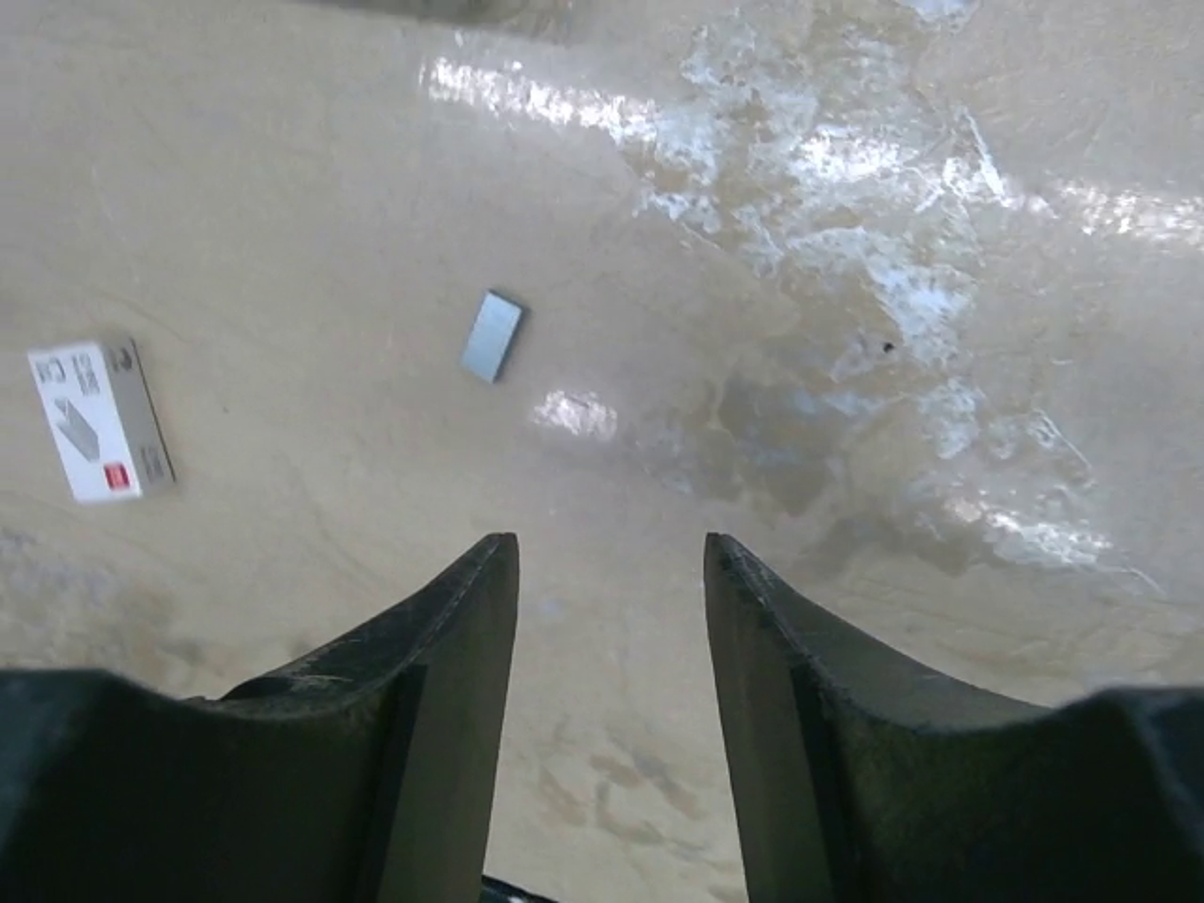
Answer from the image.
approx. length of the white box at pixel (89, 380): 5.4 centimetres
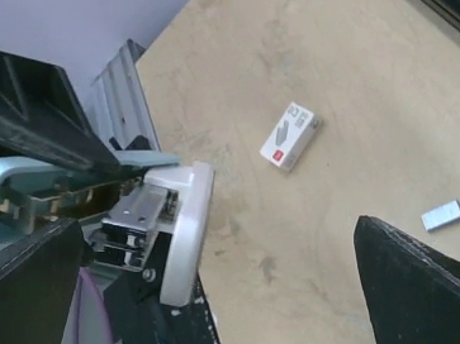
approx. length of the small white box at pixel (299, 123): 5.4 centimetres
